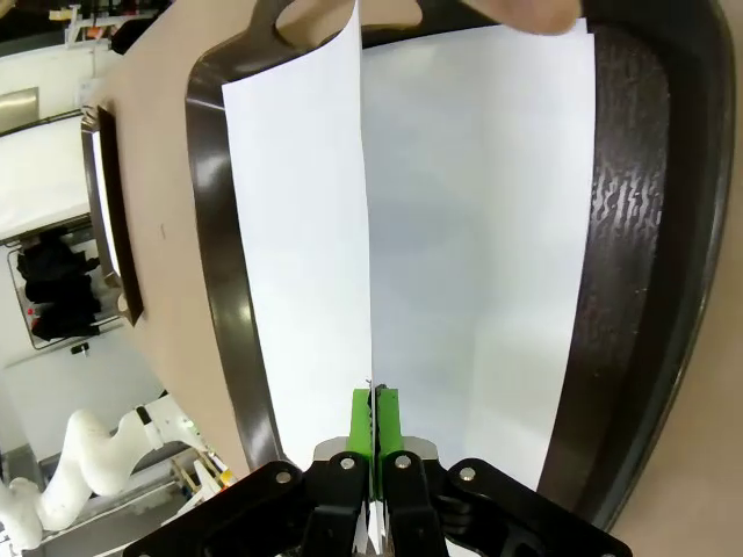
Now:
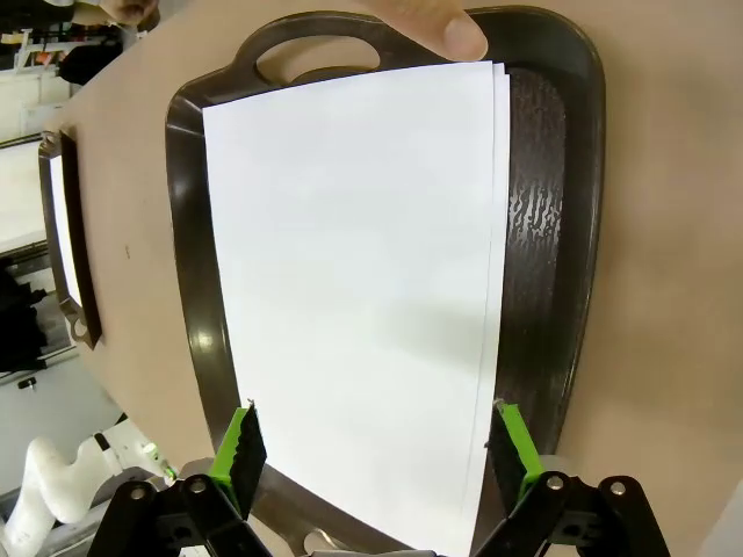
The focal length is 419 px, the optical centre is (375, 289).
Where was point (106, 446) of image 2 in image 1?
[147, 420]
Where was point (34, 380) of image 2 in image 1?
[87, 345]
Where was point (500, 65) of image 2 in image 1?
[581, 23]
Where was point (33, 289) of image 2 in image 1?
[88, 257]
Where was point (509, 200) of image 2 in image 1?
[591, 204]
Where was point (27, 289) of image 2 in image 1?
[82, 257]
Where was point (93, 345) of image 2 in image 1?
[134, 321]
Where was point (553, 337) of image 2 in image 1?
[631, 387]
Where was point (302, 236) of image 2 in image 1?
[332, 229]
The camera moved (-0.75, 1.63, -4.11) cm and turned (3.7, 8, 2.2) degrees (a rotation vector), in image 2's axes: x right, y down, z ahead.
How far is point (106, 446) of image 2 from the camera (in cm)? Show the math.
In image 1: (147, 420)
Lens distortion: too large to triangulate
Depth ≈ 80.8 cm
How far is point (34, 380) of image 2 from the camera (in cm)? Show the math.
In image 1: (87, 345)
Lens distortion: too large to triangulate
Depth ≈ 322.8 cm
